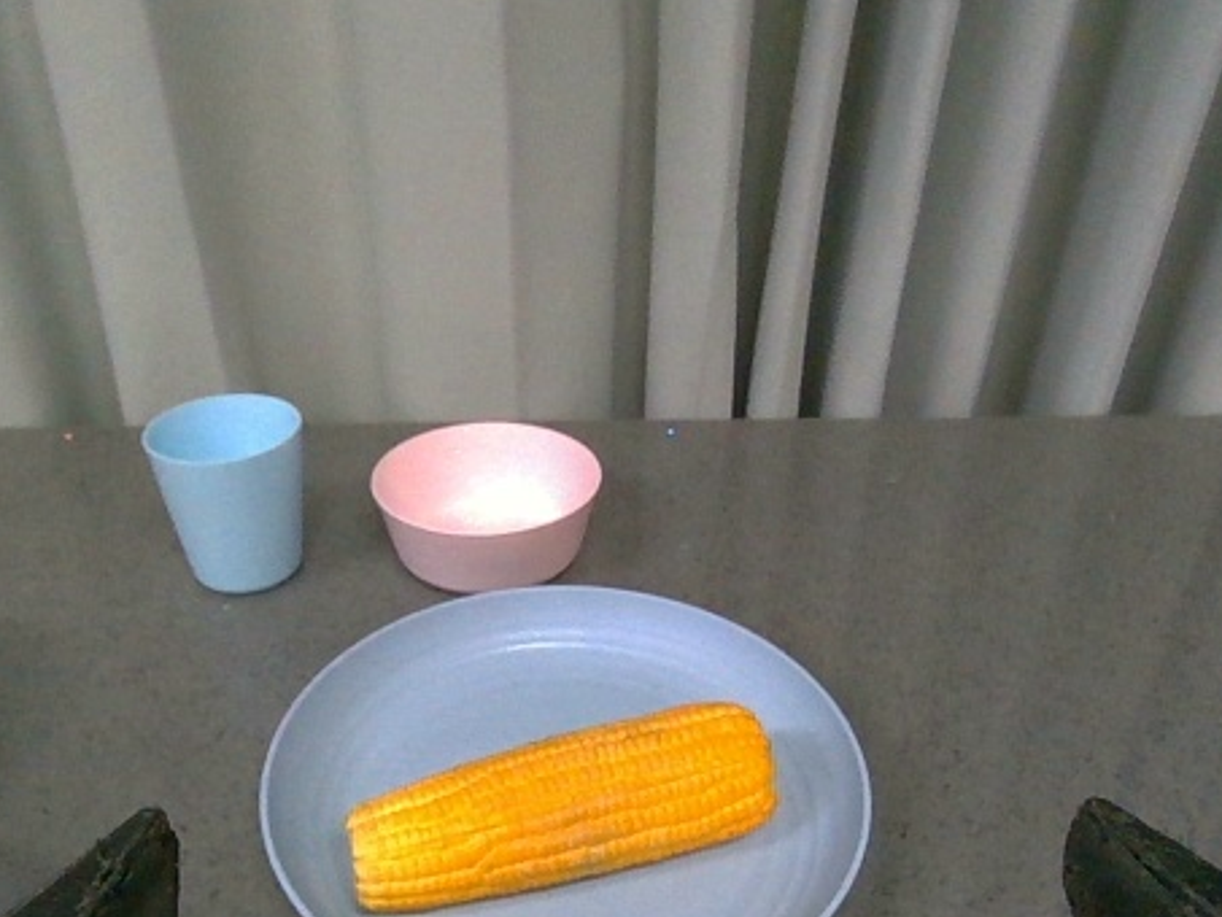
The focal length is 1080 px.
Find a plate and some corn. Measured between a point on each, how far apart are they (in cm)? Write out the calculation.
Plate: pixel (470, 675), depth ≈ 47.7 cm
Corn: pixel (646, 788), depth ≈ 37.0 cm
Difference in the image plane ≈ 7.3 cm
Depth difference = 47.7 - 37.0 = 10.7 cm
Total distance = √(difference in the image plane² + depth difference²) = √(7.3² + 10.7²) = 13.0 cm
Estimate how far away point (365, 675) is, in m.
0.457
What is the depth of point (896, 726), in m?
0.462
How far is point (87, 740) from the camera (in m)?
0.461
